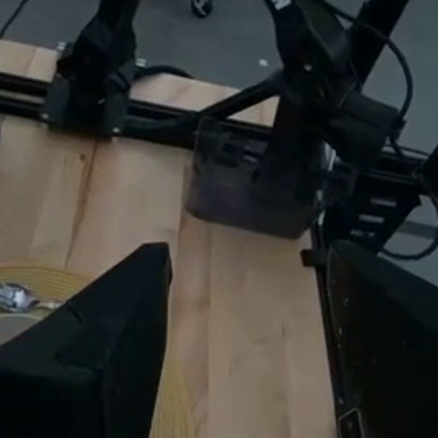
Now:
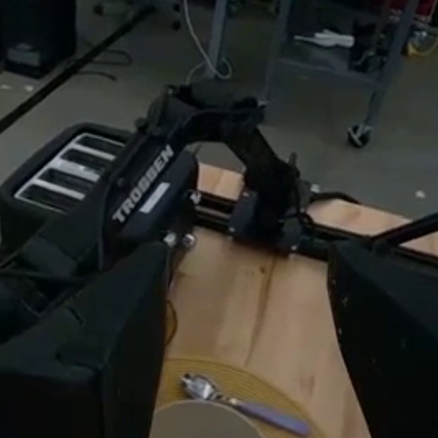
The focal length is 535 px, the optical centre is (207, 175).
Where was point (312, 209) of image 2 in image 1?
[136, 86]
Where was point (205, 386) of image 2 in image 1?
[16, 293]
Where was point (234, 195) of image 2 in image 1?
[48, 76]
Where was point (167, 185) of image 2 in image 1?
out of view
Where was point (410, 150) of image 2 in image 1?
[254, 19]
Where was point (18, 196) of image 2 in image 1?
out of view
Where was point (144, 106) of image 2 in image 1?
out of view
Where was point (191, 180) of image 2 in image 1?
out of view
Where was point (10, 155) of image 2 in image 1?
out of view
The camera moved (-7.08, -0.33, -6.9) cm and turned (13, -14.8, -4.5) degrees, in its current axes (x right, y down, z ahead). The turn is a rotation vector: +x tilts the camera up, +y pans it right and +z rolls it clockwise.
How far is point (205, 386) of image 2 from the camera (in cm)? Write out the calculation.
In image 1: (16, 293)
Lens distortion: small
Corrected for the turn = (16, 293) rotated by (-13, 14.8, 4.5) degrees = (140, 407)
Shift in x = 140 - 205 = -65 px
Pixels from centre = 140 - 207 = -67 px
Depth = (focal length * move right - pixels from centre * move ahead) / shift = (535 * (-7.08) - (-67) * (-6.9)) / (-65) = (-3787.8 - 462.3) / (-65) = -4250.1 / (-65) = 65.4 cm
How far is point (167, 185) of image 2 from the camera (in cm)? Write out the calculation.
In image 1: out of view, so can't triangulate
Depth ≈ 73.8 cm
